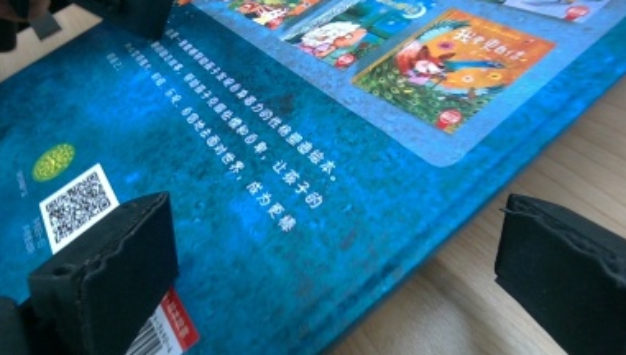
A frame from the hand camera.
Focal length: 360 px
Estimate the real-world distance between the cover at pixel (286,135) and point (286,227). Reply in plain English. Going straight from the cover at pixel (286,135) to point (286,227) covers 4.0 cm.
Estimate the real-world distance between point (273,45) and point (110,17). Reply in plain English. Going straight from point (273,45) to point (110,17) covers 7.3 cm.
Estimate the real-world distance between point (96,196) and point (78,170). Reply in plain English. Going straight from point (96,196) to point (78,170) covers 2.7 cm.
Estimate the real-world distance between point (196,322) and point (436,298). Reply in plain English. Going straight from point (196,322) to point (436,298) covers 8.0 cm.
